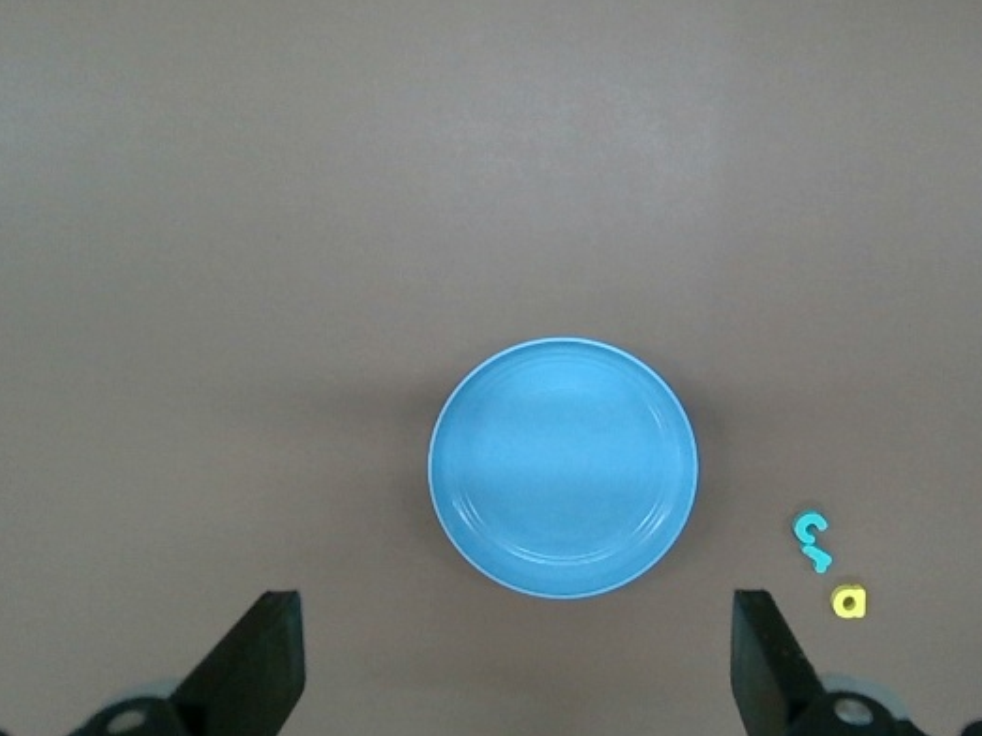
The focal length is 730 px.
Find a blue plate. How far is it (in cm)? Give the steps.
Position in the image: (562, 445)
Endpoints: (429, 468), (697, 468)
Size in pixels = 697 - 429 = 268 px
Actual size ~ 20.0 cm
Distance from the camera = focal length * actual size / size in pixels = 730 * 20.0 / 268 = 54.5 cm
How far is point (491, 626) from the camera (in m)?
0.578
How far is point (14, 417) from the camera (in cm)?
56.0
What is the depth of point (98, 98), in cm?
53.0
